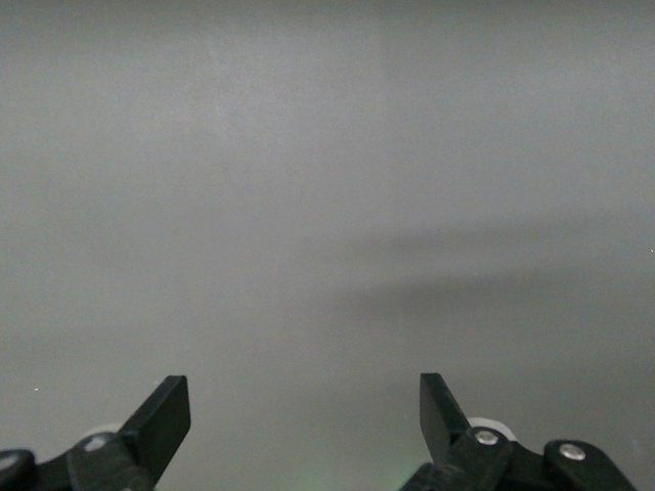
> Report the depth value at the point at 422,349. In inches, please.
23.1 inches
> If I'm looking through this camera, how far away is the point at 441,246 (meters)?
0.549 meters
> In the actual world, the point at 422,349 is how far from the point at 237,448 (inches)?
13.2 inches
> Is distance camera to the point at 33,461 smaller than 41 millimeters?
no
